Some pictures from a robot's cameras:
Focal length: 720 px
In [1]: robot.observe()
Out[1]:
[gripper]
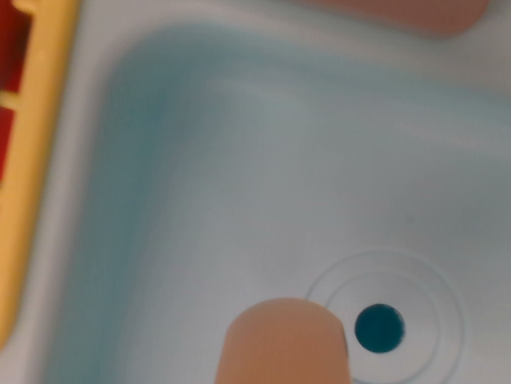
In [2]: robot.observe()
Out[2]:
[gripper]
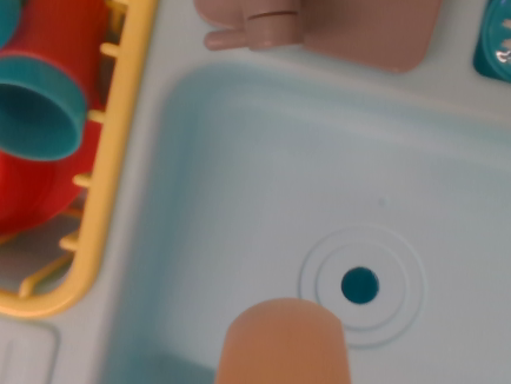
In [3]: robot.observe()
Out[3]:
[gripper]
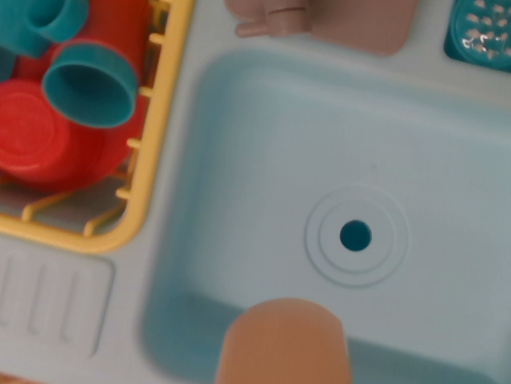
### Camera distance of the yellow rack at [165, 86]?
33.8 cm

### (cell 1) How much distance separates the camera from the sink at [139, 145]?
23.2 cm

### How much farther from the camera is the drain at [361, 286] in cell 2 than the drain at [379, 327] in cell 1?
8.2 cm

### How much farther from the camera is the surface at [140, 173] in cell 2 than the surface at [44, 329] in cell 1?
7.5 cm

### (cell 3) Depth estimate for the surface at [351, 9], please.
31.9 cm

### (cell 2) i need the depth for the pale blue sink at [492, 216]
32.9 cm

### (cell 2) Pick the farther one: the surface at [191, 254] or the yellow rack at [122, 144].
the surface at [191, 254]

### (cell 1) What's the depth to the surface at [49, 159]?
19.2 cm

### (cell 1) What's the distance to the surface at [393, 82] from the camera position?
21.0 cm

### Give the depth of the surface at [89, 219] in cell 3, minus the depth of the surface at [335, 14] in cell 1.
18.7 cm

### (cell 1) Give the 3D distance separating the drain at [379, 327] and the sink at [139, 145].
10.7 cm

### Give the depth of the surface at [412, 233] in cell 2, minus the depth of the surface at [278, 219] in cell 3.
-7.7 cm

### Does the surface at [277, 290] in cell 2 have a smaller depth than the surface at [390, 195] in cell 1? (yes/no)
no

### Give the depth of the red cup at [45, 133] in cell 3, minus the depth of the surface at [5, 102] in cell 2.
7.7 cm

